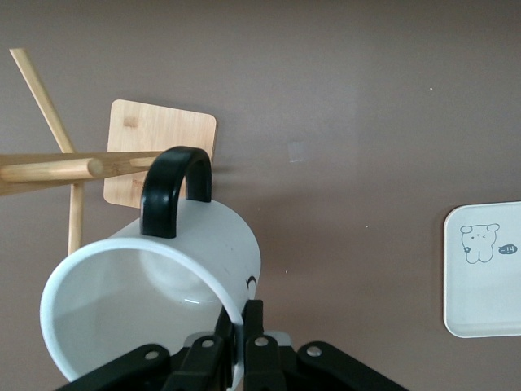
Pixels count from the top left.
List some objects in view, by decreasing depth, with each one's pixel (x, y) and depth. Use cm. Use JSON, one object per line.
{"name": "white tray", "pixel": [482, 244], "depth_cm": 49.0}
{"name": "wooden mug rack", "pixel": [138, 133], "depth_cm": 47.9}

